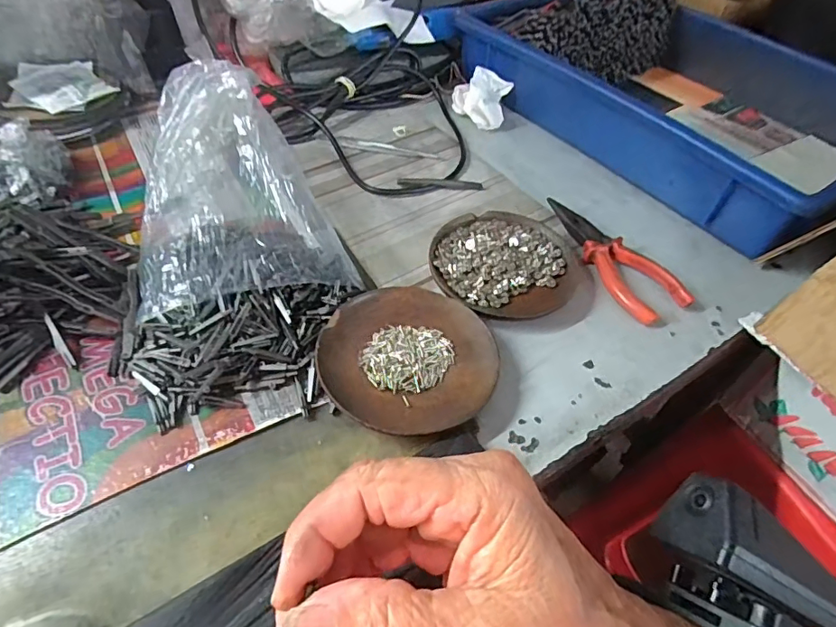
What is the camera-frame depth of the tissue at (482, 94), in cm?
55.1
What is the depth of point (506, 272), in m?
0.396
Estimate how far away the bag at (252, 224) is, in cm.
36.8
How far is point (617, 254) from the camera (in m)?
0.413
